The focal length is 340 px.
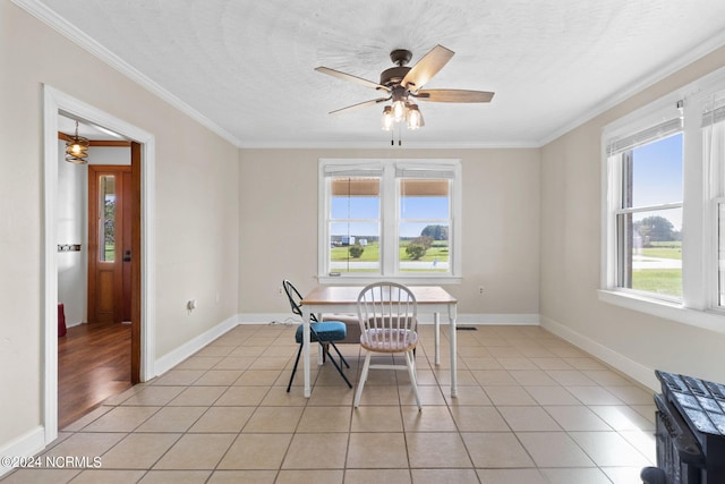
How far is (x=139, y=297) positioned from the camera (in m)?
3.00

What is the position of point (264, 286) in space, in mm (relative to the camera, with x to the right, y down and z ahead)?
(-1454, 655, 5062)

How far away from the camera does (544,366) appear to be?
11.2 ft

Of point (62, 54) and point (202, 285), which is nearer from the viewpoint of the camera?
point (62, 54)

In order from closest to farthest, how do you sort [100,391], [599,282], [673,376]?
[673,376] → [100,391] → [599,282]

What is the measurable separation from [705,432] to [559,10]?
222cm

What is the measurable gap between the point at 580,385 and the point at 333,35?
3434mm

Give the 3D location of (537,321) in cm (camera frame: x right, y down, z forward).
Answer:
(255, 116, 497)

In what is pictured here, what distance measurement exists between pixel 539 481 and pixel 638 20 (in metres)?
2.80

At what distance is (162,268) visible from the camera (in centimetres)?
323

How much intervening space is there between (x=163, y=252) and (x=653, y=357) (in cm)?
444

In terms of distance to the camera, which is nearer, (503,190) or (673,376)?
(673,376)

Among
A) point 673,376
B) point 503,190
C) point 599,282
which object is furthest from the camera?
point 503,190

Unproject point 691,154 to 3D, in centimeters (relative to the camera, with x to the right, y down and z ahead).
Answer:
(245, -65, 254)

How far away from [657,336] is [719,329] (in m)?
0.58

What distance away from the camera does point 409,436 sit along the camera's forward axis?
221cm

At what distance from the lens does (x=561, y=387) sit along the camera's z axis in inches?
116

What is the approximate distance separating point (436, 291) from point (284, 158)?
3.09m

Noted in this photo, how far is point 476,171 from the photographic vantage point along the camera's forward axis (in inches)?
197

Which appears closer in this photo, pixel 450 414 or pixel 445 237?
pixel 450 414

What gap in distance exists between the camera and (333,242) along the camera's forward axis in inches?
204

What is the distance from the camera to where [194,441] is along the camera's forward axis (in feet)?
7.13

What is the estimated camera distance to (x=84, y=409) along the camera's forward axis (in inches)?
100.0
